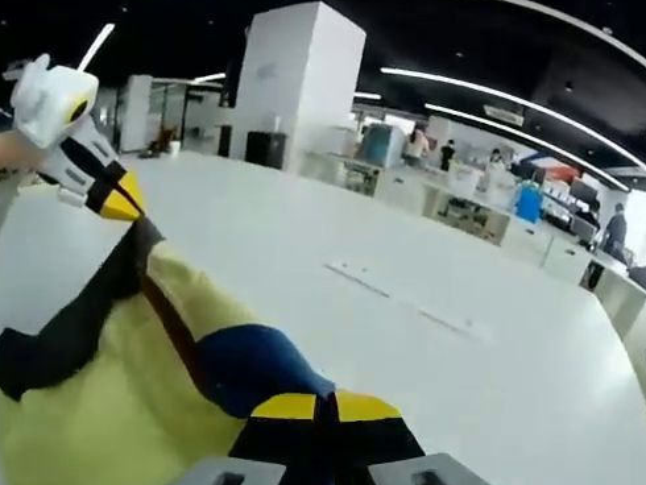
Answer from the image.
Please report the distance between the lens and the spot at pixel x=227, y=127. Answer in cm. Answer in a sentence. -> Looking through the camera, the spot at pixel x=227, y=127 is about 328.9 cm away.
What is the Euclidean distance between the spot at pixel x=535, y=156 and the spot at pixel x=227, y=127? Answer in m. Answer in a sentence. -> A string stretched from the spot at pixel x=535, y=156 to the spot at pixel x=227, y=127 would measure 5.761 m.
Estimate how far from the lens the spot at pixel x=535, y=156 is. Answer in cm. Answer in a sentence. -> In this image, the depth of the spot at pixel x=535, y=156 is roughly 439.0 cm.
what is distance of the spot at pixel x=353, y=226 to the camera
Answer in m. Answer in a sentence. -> The distance between the lens and the spot at pixel x=353, y=226 is 0.694 m.
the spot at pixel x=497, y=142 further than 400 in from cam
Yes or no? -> No.
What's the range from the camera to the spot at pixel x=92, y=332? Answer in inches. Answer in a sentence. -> The spot at pixel x=92, y=332 appears at a camera distance of 7.5 in.
